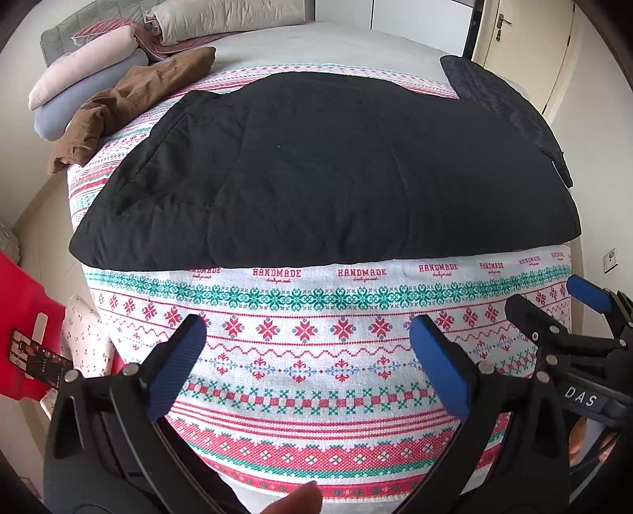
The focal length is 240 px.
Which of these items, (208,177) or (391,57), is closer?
(208,177)

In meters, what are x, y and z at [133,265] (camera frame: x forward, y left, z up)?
(0.157, 0.138, -0.012)

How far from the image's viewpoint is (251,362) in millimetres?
151

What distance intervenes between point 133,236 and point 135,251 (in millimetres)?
12

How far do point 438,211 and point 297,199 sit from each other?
11.4cm

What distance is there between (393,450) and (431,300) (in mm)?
116

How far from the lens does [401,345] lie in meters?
0.150

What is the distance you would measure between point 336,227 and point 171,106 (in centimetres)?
47.7

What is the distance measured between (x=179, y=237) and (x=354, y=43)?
0.975 metres

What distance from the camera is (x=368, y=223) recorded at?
0.540 ft

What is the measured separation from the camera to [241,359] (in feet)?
0.498

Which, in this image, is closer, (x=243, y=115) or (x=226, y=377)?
(x=226, y=377)

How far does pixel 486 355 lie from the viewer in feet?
0.463

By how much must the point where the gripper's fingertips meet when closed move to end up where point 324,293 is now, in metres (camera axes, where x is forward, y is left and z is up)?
(0.043, -0.012, 0.003)

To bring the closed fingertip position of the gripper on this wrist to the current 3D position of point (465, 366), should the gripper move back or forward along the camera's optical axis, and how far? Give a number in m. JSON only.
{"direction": "back", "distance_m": 0.066}

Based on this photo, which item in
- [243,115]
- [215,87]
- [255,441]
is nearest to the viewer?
[255,441]

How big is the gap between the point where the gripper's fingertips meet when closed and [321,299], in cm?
4.2

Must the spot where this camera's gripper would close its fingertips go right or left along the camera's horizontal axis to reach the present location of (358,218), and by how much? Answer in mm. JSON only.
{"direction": "right", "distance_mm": 35}

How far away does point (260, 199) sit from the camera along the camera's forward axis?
16.2 cm

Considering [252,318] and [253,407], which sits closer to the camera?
[253,407]

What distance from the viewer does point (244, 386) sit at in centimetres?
14.1

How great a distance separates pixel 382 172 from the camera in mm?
180

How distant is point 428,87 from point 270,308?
616 mm

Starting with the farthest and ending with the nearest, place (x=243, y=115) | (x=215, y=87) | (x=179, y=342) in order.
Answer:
(x=215, y=87) > (x=243, y=115) > (x=179, y=342)

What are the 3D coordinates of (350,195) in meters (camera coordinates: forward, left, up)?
(0.167, -0.030, 0.038)

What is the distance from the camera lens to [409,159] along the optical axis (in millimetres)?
191

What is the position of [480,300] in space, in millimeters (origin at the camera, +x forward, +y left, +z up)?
(167, -148, -43)
